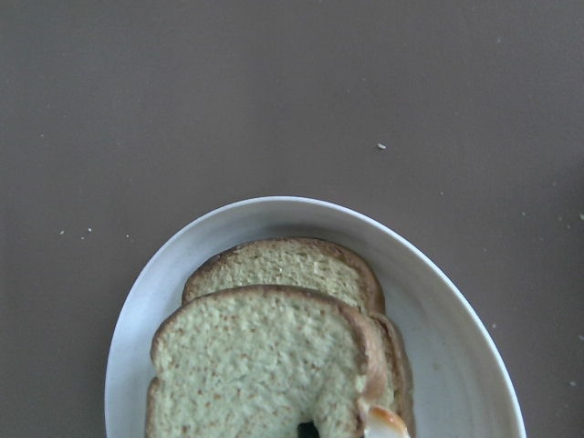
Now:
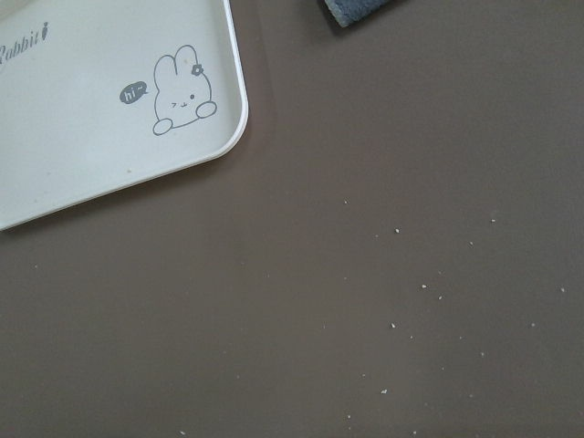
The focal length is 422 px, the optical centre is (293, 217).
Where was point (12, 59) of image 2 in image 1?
out of view
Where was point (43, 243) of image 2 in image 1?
out of view
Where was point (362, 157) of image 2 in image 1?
out of view
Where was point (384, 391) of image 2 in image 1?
out of view
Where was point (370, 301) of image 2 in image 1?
out of view
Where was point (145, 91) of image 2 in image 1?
out of view
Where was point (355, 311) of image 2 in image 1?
out of view
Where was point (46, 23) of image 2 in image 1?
out of view
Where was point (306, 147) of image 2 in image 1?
out of view
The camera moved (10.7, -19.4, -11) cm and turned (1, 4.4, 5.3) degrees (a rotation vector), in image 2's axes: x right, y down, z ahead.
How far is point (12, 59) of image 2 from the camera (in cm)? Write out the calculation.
Same point in image 1: out of view, so can't triangulate
Depth by eye ≈ 41.4 cm
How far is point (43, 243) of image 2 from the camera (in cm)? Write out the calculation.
Same point in image 1: out of view, so can't triangulate
Depth by eye ≈ 38.3 cm
